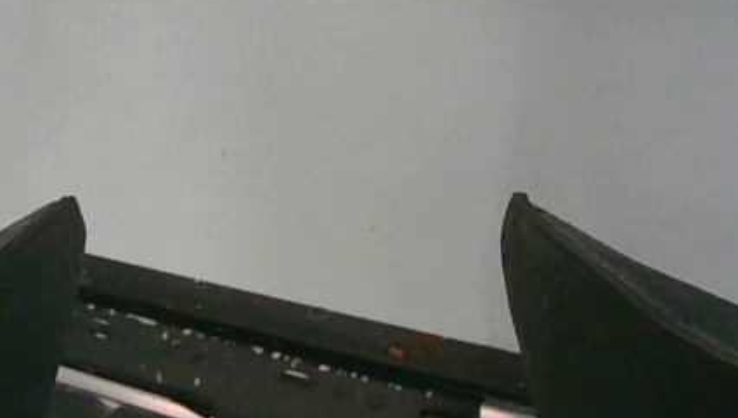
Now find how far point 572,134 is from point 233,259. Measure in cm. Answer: 23.3cm
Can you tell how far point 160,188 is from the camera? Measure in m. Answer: 0.525m
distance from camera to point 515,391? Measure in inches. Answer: 18.1in
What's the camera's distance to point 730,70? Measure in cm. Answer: 42.9cm
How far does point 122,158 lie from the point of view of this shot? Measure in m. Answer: 0.534m
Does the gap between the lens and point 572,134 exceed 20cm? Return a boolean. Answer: true
